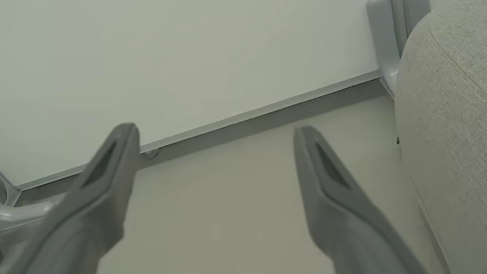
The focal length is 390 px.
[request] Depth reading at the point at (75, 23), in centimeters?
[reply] It's 71.4 centimeters away.
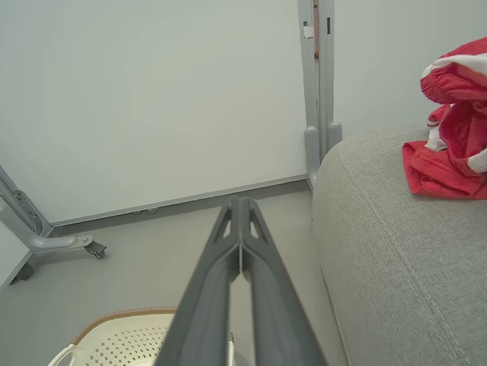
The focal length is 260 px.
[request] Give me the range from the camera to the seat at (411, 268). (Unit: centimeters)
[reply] Somewhere near 24.7 centimeters.
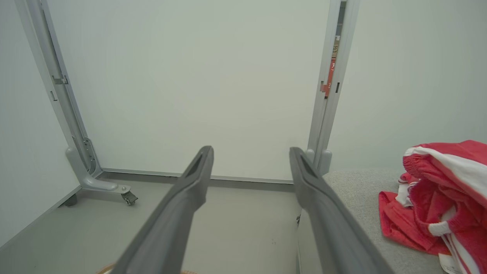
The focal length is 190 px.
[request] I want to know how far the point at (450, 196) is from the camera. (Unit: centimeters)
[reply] It's roughly 23.0 centimeters from the lens.
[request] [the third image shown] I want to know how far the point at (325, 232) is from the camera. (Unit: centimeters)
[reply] I'd say 6.4 centimeters.
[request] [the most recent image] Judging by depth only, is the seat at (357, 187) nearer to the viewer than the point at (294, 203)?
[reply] yep
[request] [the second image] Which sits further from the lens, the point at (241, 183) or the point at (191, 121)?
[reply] That would be the point at (241, 183).
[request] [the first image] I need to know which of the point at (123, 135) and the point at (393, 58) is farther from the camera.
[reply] The point at (393, 58) is further away.
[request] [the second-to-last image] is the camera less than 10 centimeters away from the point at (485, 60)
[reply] nope
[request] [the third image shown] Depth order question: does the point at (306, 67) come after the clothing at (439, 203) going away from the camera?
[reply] yep
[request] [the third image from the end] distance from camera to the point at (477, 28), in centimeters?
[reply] About 37.0 centimeters from the camera.
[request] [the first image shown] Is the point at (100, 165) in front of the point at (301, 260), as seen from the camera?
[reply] yep
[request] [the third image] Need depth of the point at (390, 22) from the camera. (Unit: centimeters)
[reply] It's 56.0 centimeters away.
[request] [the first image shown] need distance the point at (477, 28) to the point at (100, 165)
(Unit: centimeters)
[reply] 38.9 centimeters or so.
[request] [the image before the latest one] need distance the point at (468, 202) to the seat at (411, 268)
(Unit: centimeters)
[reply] They're about 9.2 centimeters apart.
